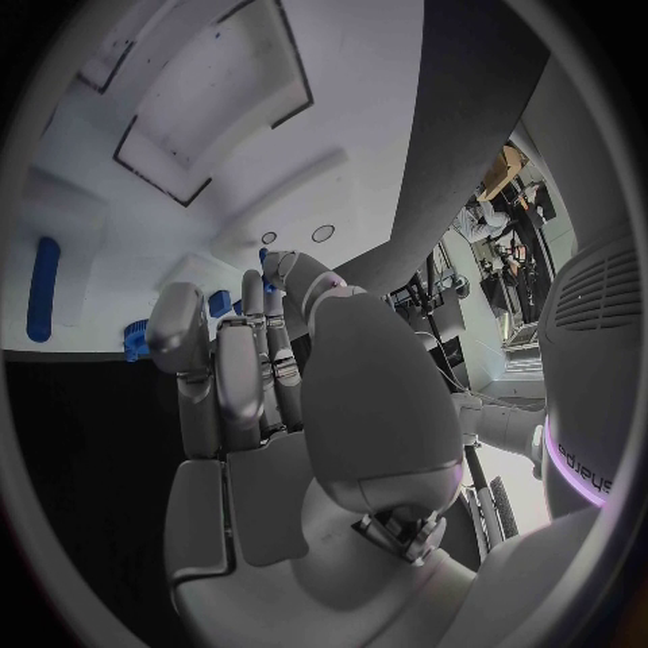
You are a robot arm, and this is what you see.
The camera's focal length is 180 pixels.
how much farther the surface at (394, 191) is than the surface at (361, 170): 3.3 centimetres.
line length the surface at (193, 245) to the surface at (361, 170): 12.8 centimetres.
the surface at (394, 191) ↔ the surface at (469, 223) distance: 251.0 centimetres.
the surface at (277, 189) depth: 10.1 centimetres.
